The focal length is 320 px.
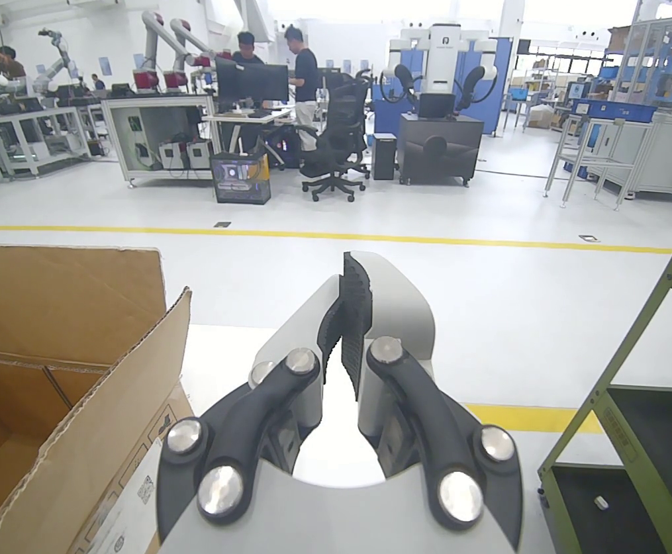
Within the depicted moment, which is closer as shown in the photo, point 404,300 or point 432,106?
point 404,300

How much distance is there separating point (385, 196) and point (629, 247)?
6.724 ft

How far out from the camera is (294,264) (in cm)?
204.0

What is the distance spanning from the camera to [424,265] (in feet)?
6.481

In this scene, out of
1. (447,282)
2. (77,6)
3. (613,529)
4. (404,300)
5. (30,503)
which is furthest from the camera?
(77,6)

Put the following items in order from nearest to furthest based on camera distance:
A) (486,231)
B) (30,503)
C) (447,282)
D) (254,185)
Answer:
1. (30,503)
2. (447,282)
3. (486,231)
4. (254,185)

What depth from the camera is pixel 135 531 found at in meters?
0.243

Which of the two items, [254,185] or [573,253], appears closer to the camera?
[573,253]

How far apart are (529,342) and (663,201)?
3.439 metres

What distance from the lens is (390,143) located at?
3.436 metres

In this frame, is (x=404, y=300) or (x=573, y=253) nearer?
(x=404, y=300)

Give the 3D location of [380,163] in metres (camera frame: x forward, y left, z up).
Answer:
(3.556, -0.473, 1.282)

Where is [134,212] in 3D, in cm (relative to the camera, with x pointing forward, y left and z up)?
(279.7, 177.6, 56.7)

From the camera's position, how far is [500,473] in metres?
0.062

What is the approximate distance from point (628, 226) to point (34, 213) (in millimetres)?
5233

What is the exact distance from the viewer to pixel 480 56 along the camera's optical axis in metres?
4.025

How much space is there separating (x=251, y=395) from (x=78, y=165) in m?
5.686

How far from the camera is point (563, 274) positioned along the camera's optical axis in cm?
186.6

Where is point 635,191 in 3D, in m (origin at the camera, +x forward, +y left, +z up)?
(3.321, -3.429, 0.982)

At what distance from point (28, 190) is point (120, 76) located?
2685 mm

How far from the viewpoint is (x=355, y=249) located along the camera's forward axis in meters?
2.231

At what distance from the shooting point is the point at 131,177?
10.968ft

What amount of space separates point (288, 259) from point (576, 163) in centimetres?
297.8
